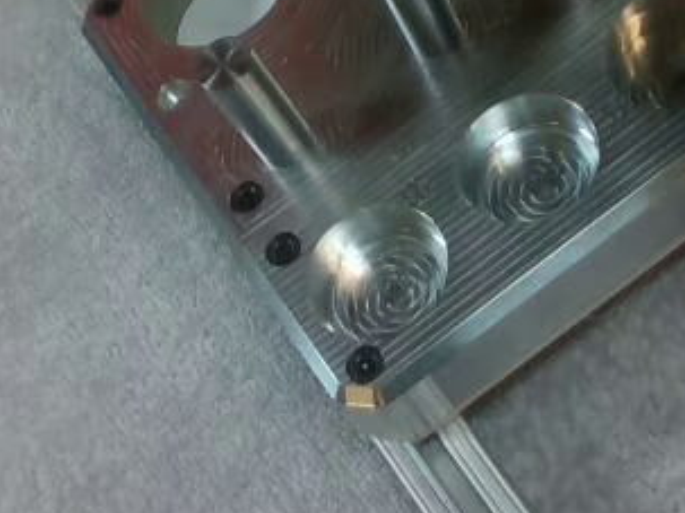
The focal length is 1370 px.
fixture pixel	x=426, y=202
